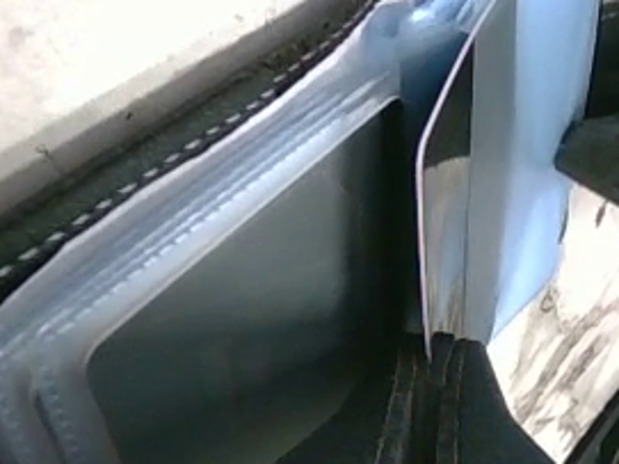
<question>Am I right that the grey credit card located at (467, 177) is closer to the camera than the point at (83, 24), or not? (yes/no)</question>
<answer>no</answer>
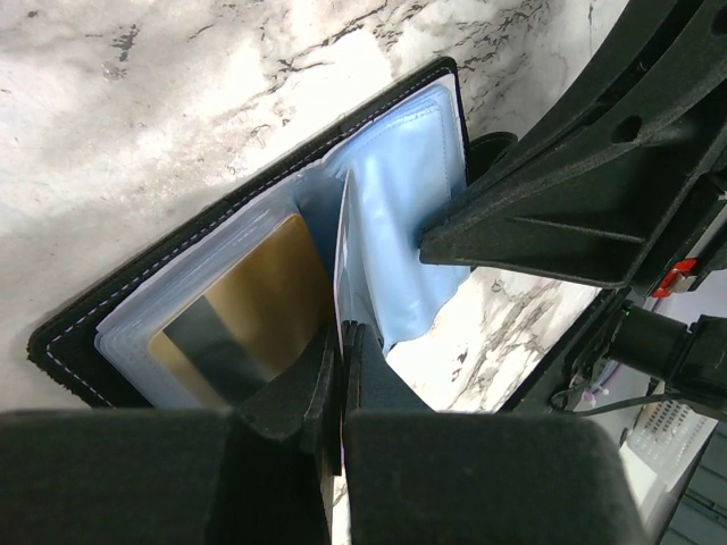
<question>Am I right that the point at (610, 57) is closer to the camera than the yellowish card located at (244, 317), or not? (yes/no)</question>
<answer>no</answer>
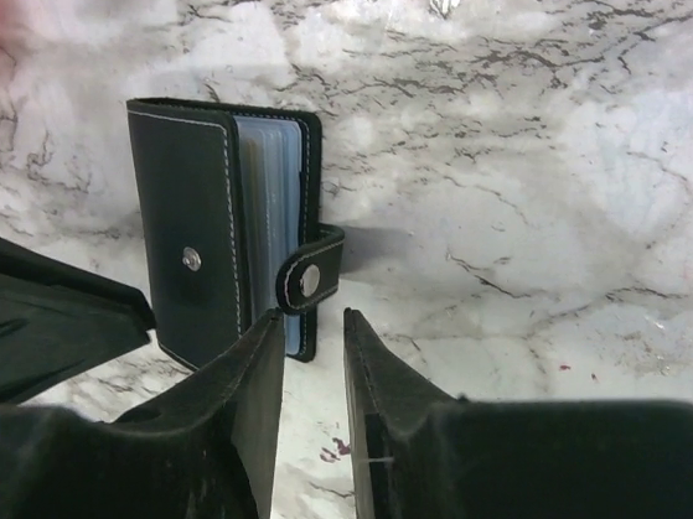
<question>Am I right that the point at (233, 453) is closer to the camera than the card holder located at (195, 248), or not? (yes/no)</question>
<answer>yes</answer>
